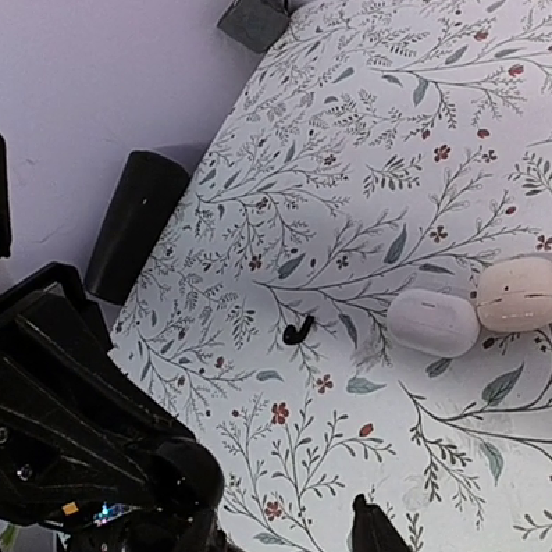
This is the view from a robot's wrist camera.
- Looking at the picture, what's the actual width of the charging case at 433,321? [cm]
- Approximately 3.9 cm
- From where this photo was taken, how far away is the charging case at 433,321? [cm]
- Approximately 28.4 cm
